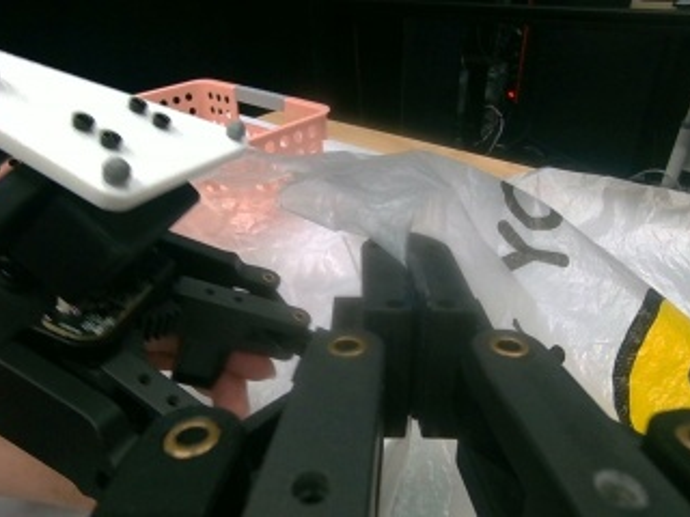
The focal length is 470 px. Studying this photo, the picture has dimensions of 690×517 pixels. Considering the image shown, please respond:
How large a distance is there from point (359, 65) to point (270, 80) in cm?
29.4

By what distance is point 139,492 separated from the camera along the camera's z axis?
0.167ft

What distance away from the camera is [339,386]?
65 millimetres

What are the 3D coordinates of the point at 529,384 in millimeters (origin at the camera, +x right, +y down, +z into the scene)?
(26, 18, 64)

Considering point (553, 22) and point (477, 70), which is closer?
point (553, 22)

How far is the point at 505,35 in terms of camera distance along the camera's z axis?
5.736 feet

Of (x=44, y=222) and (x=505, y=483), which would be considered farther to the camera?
(x=44, y=222)

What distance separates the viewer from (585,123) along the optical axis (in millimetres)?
1606

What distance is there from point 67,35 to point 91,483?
1091 millimetres

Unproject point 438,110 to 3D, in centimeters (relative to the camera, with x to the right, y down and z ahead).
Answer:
(34.0, -53.3, 167.6)

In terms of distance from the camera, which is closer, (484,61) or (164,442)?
(164,442)

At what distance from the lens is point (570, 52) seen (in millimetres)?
1579

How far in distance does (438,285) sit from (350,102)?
1566 mm

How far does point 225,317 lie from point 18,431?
69mm

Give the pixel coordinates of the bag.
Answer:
(598,248)

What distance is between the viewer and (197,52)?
120.6cm

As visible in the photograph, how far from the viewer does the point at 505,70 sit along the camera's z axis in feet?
5.894

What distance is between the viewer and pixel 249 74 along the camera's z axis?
4.465 ft
